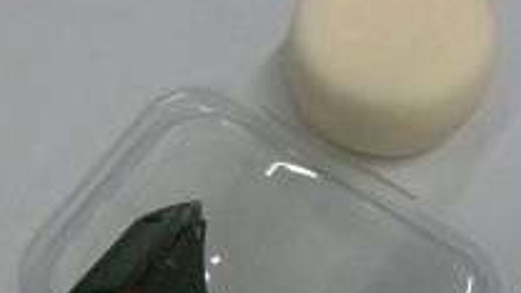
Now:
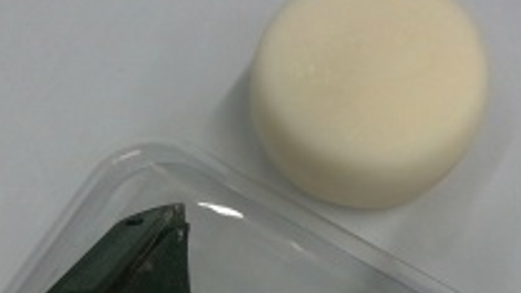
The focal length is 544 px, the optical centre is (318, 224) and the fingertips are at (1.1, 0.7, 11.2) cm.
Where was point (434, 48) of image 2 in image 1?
[449, 10]
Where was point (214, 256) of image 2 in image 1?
[250, 197]
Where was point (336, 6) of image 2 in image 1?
out of view
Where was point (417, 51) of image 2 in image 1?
[434, 12]
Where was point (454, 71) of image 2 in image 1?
[466, 29]
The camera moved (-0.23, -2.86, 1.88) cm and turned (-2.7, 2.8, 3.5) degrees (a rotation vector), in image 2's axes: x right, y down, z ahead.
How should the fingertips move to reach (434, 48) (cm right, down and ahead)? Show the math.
In image 1: (449, 10)
Lens distortion: small
Corrected for the turn = (449, 10) rotated by (2.7, -2.8, -3.5) degrees = (409, -25)
Parallax in y = -25 − 48 = -73 px
Pixels from centre = -25 − 224 = -249 px
Depth = (focal length × move down − pixels from centre × move ahead) / parallax = (544 × (-2.86) − (-249) × 1.88) / (-73) = (-1555.84 − (-468.12)) / (-73) = -1087.72 / (-73) = 14.9 cm
Right of the camera = (x − centre x) × depth / focal length = (434 − 318) × 14.9 / 544 = 3.2 cm
Down from the camera = (y − centre y) × depth / focal length = (48 − 224) × 14.9 / 544 = -4.8 cm
Offset = (right, down, depth) − fingertips = (3.2, -4.8, 14.9) − (1.1, 0.7, 11.2) = (2.1, -5.5, 3.7) cm
Between the fingers? no
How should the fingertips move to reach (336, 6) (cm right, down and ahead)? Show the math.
In image 1: out of view, so can't triangulate
Estimated depth ≈ 15.2 cm
Right of the camera = (x − centre x) × depth / focal length = (336 − 318) × 15.2 / 544 = 0.5 cm
Down from the camera = (y − centre y) × depth / focal length = (6 − 224) × 15.2 / 544 = -6.1 cm
Offset = (right, down, depth) − fingertips = (0.5, -6.1, 15.2) − (1.1, 0.7, 11.2) = (-0.6, -6.8, 4.0) cm
Between the fingers? no
